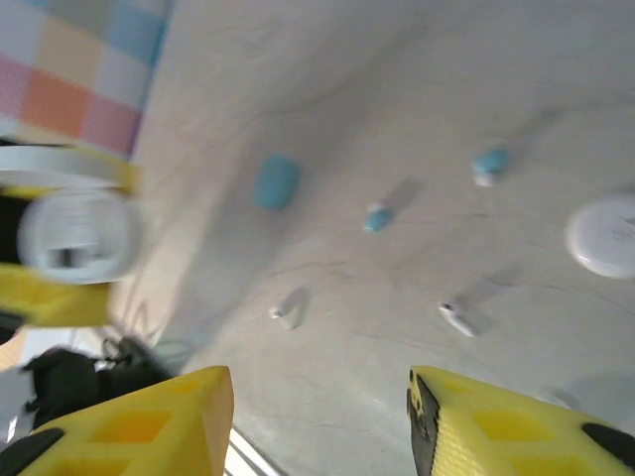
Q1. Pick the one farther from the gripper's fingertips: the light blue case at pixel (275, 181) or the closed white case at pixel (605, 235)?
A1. The light blue case

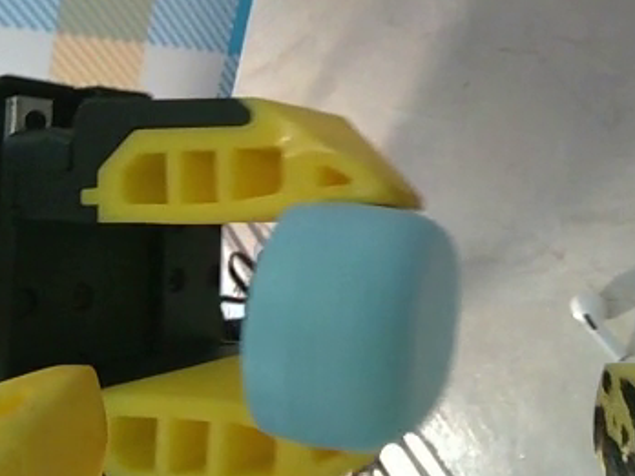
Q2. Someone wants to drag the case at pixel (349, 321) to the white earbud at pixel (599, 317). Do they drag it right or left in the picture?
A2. Right

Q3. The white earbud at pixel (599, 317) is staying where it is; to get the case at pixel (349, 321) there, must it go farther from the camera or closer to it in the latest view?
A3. Farther

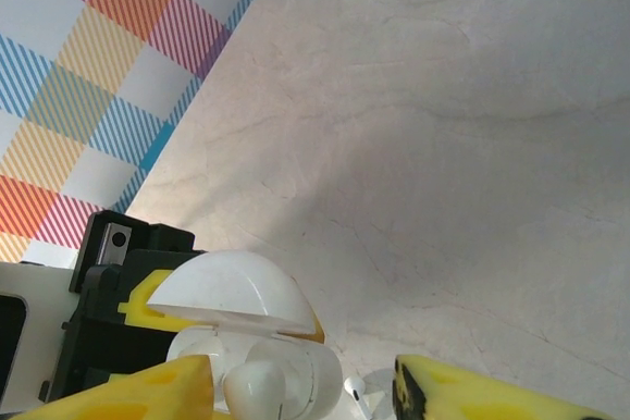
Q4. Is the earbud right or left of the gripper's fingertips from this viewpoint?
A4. Right

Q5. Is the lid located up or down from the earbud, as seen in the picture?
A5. Up

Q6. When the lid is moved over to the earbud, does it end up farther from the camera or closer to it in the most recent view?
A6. Farther

